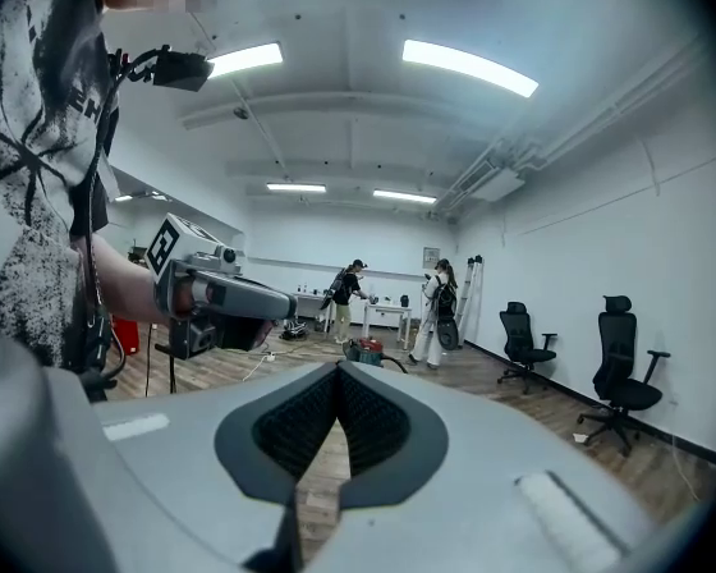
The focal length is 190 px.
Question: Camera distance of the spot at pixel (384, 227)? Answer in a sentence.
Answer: Seen from the camera, the spot at pixel (384, 227) lies at a depth of 4.75m.

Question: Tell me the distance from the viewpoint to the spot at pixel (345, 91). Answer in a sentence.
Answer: The spot at pixel (345, 91) has a depth from the camera of 1.70m.

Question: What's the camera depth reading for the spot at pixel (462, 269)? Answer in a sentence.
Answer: The estimated depth of the spot at pixel (462, 269) from the camera is 4.53m.

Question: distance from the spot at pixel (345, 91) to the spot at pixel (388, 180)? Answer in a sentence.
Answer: The direct distance between the spot at pixel (345, 91) and the spot at pixel (388, 180) works out to 1.99m.

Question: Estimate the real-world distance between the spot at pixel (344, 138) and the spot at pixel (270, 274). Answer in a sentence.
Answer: A straight line from the spot at pixel (344, 138) to the spot at pixel (270, 274) would be 3.62m long.

